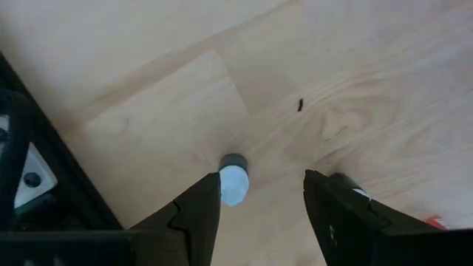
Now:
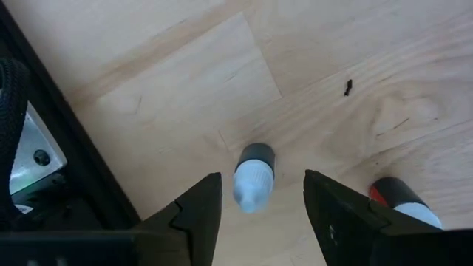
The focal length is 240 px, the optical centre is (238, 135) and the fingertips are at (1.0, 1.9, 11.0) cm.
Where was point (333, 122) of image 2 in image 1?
[291, 132]
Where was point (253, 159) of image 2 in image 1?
[231, 165]
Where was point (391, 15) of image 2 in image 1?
[326, 52]
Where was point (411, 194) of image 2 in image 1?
[355, 185]
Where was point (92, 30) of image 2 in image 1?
[80, 63]
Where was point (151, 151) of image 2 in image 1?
[136, 166]
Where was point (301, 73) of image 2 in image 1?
[264, 95]
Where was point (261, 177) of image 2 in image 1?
[238, 180]
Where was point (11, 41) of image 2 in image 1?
[0, 73]
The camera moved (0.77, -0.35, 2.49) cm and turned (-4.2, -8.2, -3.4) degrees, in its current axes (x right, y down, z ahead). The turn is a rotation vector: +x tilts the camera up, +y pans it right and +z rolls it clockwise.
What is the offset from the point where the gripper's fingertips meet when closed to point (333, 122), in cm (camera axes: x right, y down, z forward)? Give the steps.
Match in image 1: (291, 132)
Lens distortion: small
Corrected for the turn = (291, 132) rotated by (4.2, 8.2, 3.4) degrees = (329, 118)
Parallax in x = 329 - 333 = -4 px, too small to triangulate
Depth by eye ≈ 12.2 cm
Right of the camera = (x - centre x) · depth / focal length = (333 - 238) · 12.2 / 240 = 4.8 cm
Down from the camera = (y - centre y) · depth / focal length = (122 - 135) · 12.2 / 240 = -0.7 cm
From the fingertips = (right, down, depth) - fingertips = (4.8, -0.7, 12.2) - (1.0, 1.9, 11.0) = (3.8, -2.6, 1.2) cm
If I closed now, would that point be between the fingertips? no
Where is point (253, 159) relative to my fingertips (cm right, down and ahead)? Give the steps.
Match in image 1: (231, 165)
Lens distortion: small
Corrected for the turn = (231, 165) rotated by (4.2, 8.2, 3.4) degrees = (264, 148)
Parallax in x = 264 - 253 = 11 px
Pixels from centre = 264 - 238 = 26 px
Depth = (focal length · move right - pixels from centre · move ahead) / parallax = (240 · 0.77 - 26 · 2.49) / 11 = (184.8 - 64.74) / 11 = 120.06 / 11 = 10.9 cm
Right of the camera = (x - centre x) · depth / focal length = (253 - 238) · 10.9 / 240 = 0.7 cm
Down from the camera = (y - centre y) · depth / focal length = (159 - 135) · 10.9 / 240 = 1.1 cm
From the fingertips = (right, down, depth) - fingertips = (0.7, 1.1, 10.9) - (1.0, 1.9, 11.0) = (-0.3, -0.8, -0.1) cm
If I closed now, would that point be between the fingertips? yes
